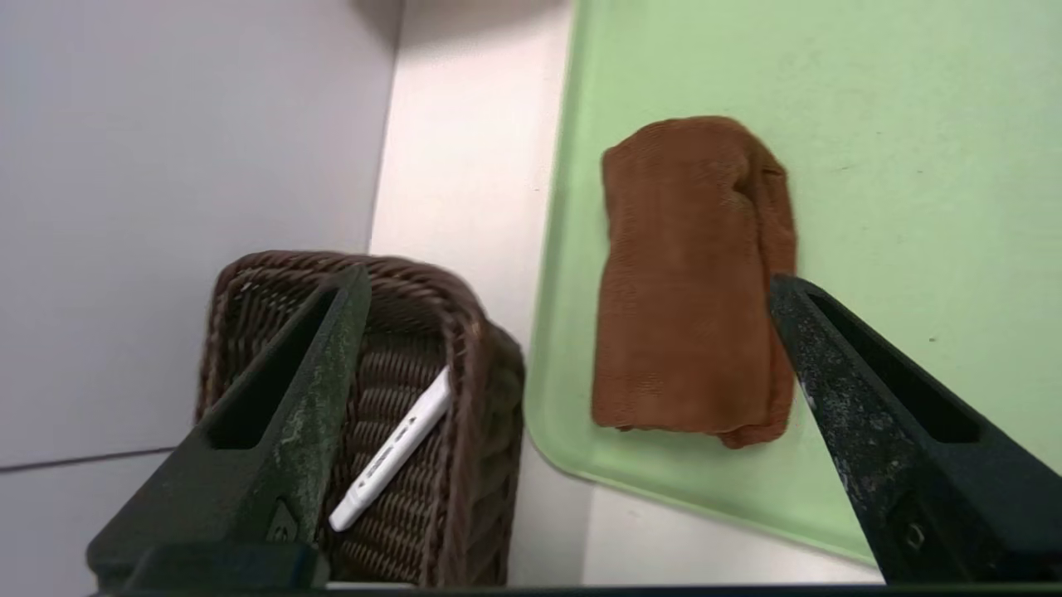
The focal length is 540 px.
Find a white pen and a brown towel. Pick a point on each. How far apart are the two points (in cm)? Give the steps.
White pen: pixel (421, 417), depth ≈ 31.3 cm
Brown towel: pixel (694, 374), depth ≈ 19.8 cm
Difference across the image ≈ 13.1 cm
Depth difference = 31.3 − 19.8 = 11.5 cm
Straight-line distance = √(difference across the image² + depth difference²) = √(13.1² + 11.5²) = 17.4 cm
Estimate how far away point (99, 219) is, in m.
0.262
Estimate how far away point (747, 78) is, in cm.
25.6
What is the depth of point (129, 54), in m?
0.265
